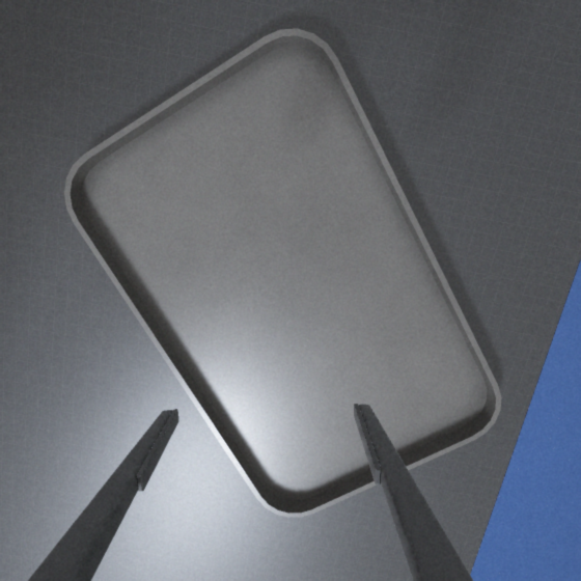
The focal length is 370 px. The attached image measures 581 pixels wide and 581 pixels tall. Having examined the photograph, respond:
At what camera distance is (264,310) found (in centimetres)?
25.0

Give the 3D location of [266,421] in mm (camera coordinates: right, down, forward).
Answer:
(-18, 95, 267)

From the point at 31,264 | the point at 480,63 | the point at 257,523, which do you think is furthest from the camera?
the point at 257,523

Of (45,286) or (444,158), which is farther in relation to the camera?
(45,286)

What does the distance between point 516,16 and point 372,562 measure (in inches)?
15.30

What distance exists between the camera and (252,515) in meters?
0.287

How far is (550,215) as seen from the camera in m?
0.235

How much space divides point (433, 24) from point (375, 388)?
229mm

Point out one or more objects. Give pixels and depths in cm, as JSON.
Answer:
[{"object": "tray", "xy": [284, 274], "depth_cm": 24.4}]

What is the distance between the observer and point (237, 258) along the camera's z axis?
0.243 metres

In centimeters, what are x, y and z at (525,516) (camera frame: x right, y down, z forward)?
(85.1, 81.7, 133.6)

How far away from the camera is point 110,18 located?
219mm

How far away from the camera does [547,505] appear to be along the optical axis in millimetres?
1325

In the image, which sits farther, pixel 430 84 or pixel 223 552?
pixel 223 552

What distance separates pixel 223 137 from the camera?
22.8 centimetres

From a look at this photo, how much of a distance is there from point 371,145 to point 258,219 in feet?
0.268

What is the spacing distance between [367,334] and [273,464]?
0.121 m

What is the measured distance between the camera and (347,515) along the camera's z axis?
285mm
